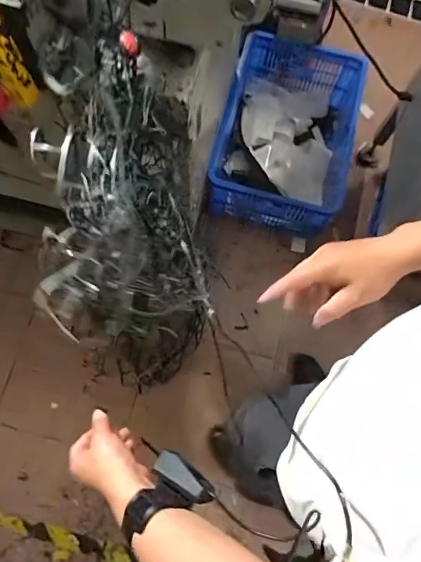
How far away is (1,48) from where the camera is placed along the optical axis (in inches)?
22.49

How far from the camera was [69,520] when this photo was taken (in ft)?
3.653

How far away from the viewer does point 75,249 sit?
65.4 centimetres

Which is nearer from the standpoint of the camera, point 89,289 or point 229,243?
point 89,289

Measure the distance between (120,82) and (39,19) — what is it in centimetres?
18.9

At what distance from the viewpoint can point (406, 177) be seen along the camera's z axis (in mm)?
1298

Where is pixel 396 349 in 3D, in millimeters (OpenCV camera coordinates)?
(189, 70, 416)

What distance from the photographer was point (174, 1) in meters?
0.593

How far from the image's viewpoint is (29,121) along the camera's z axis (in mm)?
880

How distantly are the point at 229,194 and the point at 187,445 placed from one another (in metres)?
0.765

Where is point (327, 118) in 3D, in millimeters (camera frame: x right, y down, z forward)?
(422, -585, 1469)

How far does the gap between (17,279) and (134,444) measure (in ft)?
2.184

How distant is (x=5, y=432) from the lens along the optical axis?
122.2cm

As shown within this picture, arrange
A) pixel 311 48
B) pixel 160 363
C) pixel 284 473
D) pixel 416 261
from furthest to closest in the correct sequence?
pixel 311 48
pixel 160 363
pixel 284 473
pixel 416 261

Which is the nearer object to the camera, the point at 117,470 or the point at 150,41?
the point at 117,470

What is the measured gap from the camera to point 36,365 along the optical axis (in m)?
1.327

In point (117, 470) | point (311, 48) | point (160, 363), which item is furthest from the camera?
point (311, 48)

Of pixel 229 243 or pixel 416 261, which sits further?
pixel 229 243

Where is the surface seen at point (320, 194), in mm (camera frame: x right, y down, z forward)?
(384, -301, 1422)

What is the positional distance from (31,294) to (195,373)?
60.9 centimetres

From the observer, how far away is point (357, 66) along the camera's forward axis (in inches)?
54.18

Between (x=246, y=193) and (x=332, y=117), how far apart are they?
532 mm

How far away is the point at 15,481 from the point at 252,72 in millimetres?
1515
